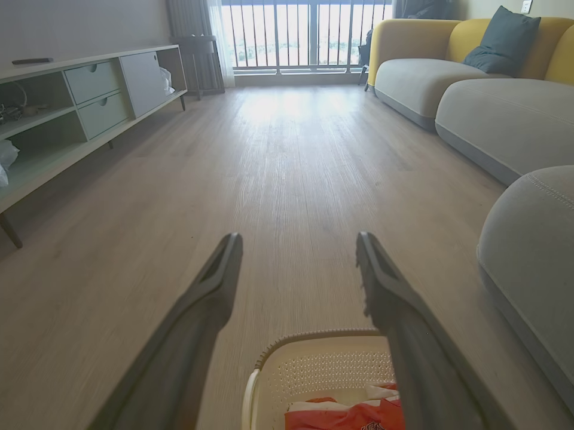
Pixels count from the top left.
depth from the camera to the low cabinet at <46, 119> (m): 1.05
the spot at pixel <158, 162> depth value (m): 1.55
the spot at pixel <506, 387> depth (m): 0.53
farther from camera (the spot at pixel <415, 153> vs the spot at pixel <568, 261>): spot at pixel <415, 153>
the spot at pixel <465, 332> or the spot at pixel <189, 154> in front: spot at pixel <465, 332>
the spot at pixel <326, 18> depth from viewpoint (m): 3.14
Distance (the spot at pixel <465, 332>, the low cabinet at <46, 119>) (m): 1.44
